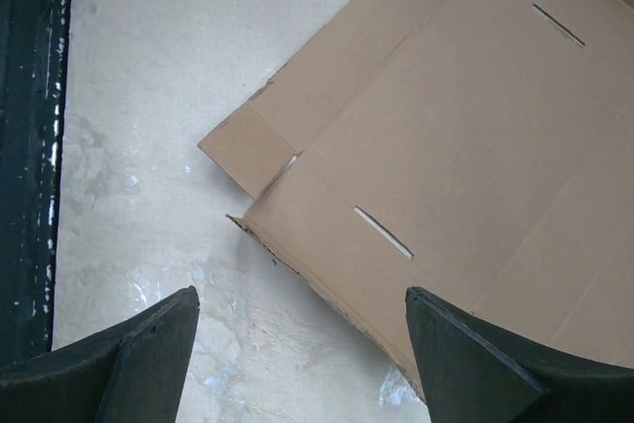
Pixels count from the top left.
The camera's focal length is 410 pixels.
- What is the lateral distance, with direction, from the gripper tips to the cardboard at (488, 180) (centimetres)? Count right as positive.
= 15.1
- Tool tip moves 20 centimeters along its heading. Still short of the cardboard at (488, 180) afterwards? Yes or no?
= No.
